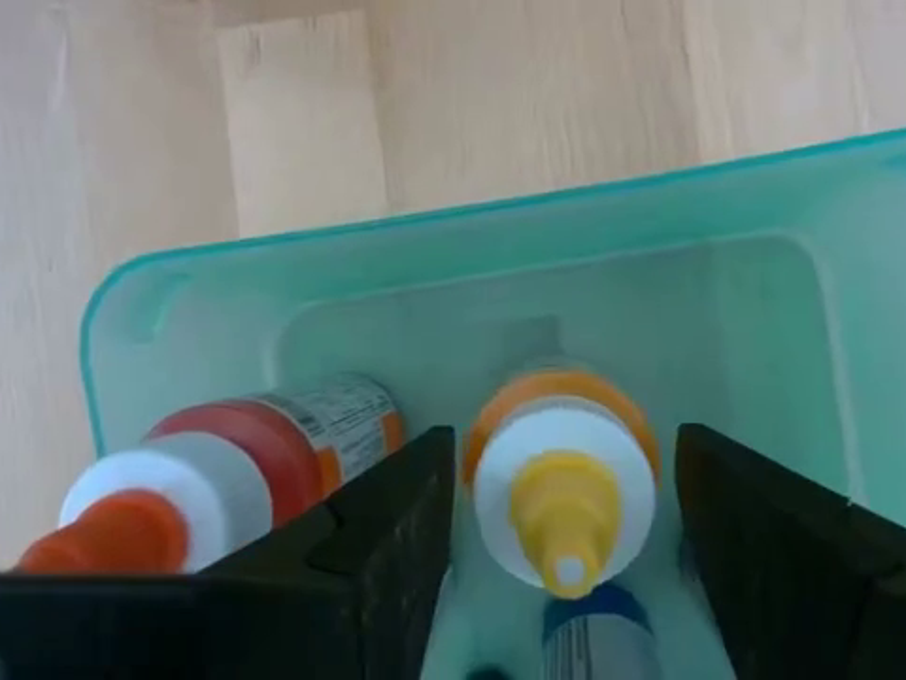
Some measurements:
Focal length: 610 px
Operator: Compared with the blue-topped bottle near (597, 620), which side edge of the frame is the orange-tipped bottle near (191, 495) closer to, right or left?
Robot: left
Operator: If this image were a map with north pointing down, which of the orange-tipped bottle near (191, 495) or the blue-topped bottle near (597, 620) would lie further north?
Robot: the blue-topped bottle
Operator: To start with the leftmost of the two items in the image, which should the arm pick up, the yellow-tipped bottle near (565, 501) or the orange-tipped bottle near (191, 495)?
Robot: the orange-tipped bottle
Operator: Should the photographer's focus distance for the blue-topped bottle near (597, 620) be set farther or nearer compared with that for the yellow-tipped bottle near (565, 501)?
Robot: farther
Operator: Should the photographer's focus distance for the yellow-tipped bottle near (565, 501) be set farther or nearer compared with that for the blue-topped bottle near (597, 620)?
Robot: nearer
